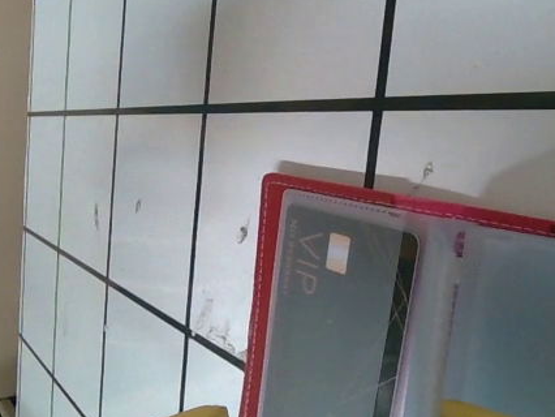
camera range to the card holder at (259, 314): 18.3 cm
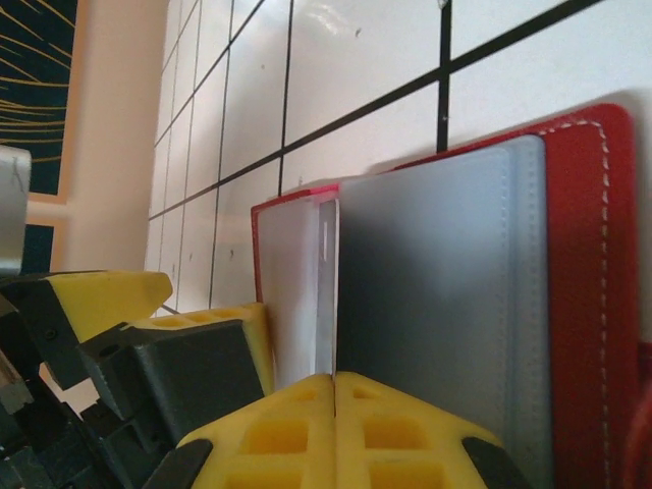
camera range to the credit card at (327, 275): 13.2 cm
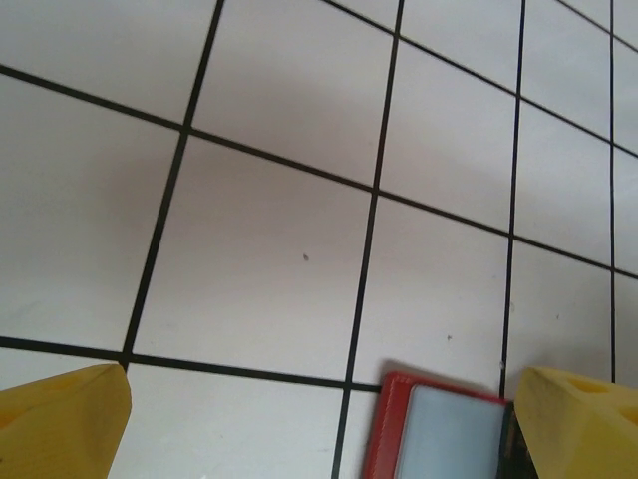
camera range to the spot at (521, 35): 27.9 cm
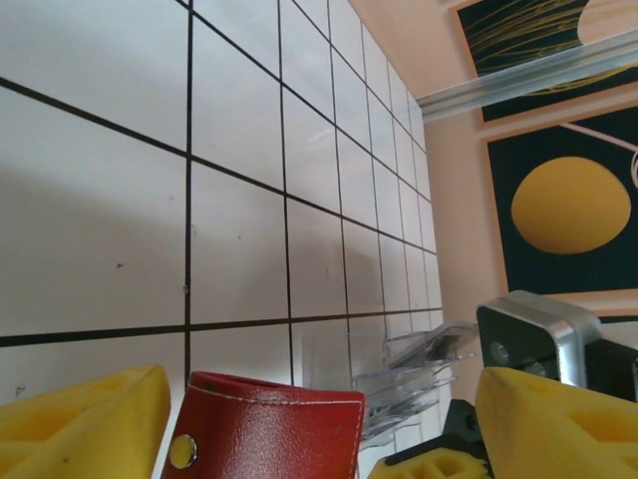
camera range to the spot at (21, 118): 15.8 cm
